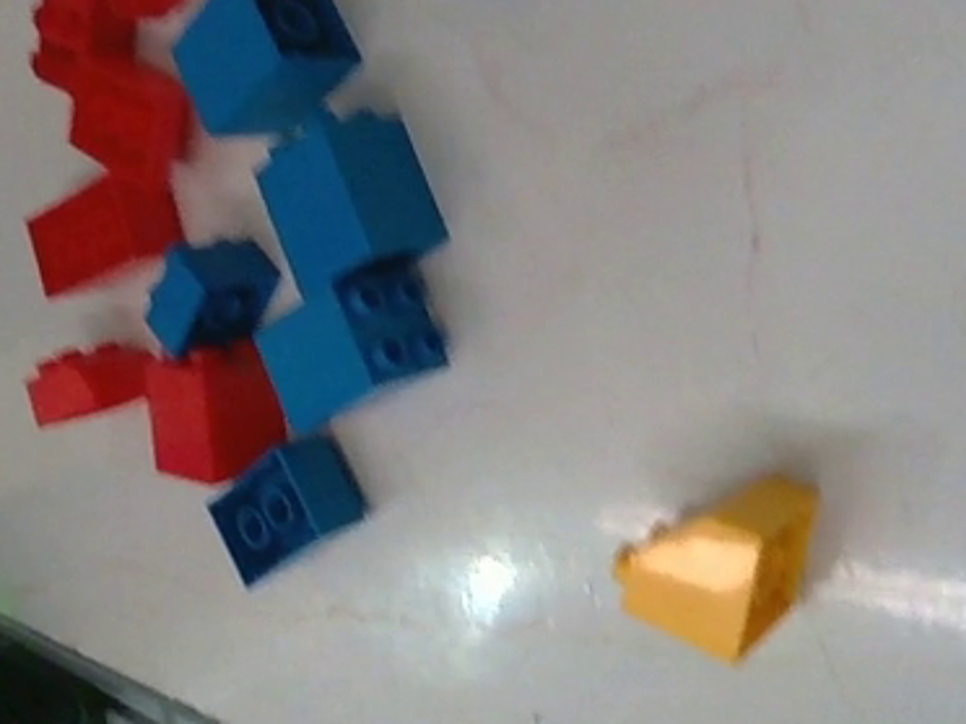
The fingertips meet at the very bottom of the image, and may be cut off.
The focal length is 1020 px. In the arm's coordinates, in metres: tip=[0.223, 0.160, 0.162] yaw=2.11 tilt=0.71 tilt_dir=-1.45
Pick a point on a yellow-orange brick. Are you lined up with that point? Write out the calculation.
Yellow-orange brick: pixel (720, 567)
Spot straight below the gripper: (932, 396)
Offset right in the picture: about -0.030 m
Offset up in the picture: about -0.035 m
Picture right, in the arm's axes = (cos(yaw), sin(yaw)) = (cos(2.11), sin(2.11)) = (-0.513, 0.858)
Picture up, in the arm's axes = (-sin(yaw), cos(yaw)) = (-0.858, -0.513)
Move = offset right * picture right + offset up * picture up = -0.030 * (-0.513, 0.858) + (-0.035) * (-0.858, -0.513) = (0.045, -0.008) m
New position = tip + move = (0.223, 0.160) + (0.045, -0.008) = (0.268, 0.152) m
Length of the move = sqrt(0.045^2 + (-0.008)^2) = 0.046 m
Lined up (within 0.02 m)? 0.046 >= 0.02, so no
